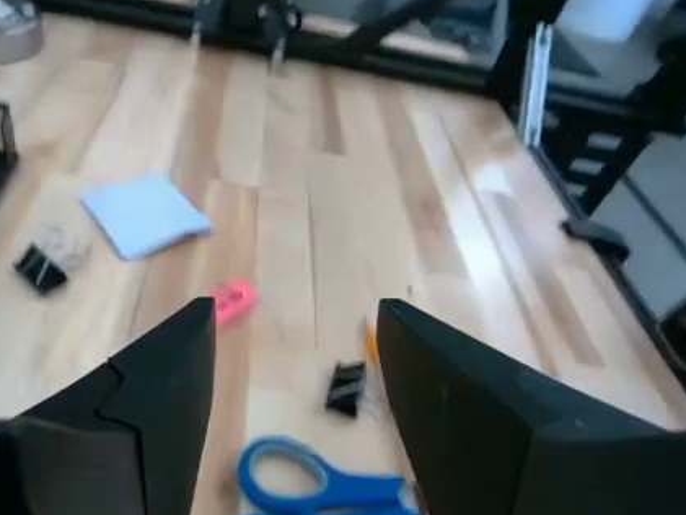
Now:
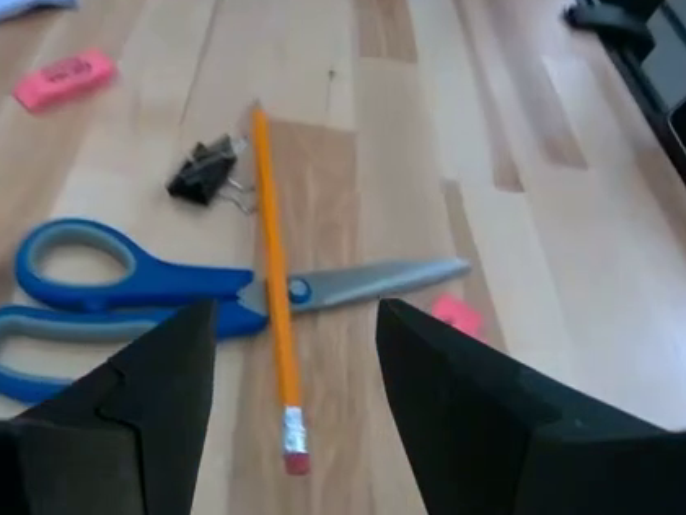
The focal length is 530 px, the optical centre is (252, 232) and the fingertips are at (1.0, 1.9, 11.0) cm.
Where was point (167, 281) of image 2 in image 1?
[350, 489]
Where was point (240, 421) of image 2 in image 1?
out of view
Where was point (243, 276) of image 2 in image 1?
[399, 482]
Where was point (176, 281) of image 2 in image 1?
[356, 489]
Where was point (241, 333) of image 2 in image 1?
out of view
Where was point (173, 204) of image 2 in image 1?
[329, 416]
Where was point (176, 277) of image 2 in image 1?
[356, 486]
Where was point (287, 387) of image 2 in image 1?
out of view
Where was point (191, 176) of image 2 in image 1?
[344, 396]
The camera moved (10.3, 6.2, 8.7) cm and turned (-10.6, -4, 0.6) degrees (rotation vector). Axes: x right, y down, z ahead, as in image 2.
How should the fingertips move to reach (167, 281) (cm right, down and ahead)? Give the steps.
In image 1: (350, 489)
Lens distortion: small
Corrected for the turn = (350, 489) rotated by (10.6, 4, -0.6) degrees = (383, 378)
Disparity in x = 383 − 167 = 216 px
Pixels from centre = 383 − 252 = 131 px
Depth = (focal length × move right − pixels from centre × move ahead) / disparity = (530 × 10.3 − 131 × 8.7) / 216 = (5459 − 1139.7) / 216 = 4319.3 / 216 = 20.0 cm
Right of the camera = (x − centre x) × depth / focal length = (167 − 252) × 20.0 / 530 = -3.2 cm
Down from the camera = (y − centre y) × depth / focal length = (281 − 232) × 20.0 / 530 = 1.8 cm
From the fingertips = (right, down, depth) − fingertips = (-3.2, 1.8, 20.0) − (1.0, 1.9, 11.0) = (-4.2, -0.1, 9.0) cm
Would closing now pinch that exact spot? no
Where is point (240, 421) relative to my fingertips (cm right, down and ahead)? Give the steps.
In image 1: out of view, so can't triangulate
Estimated depth ≈ 17.8 cm
Right of the camera = (x − centre x) × depth / focal length = (240 − 252) × 17.8 / 530 = -0.4 cm
Down from the camera = (y − centre y) × depth / focal length = (421 − 232) × 17.8 / 530 = 6.3 cm
From the fingertips = (right, down, depth) − fingertips = (-0.4, 6.3, 17.8) − (1.0, 1.9, 11.0) = (-1.4, 4.4, 6.8) cm
Would closing now pinch that exact spot? no
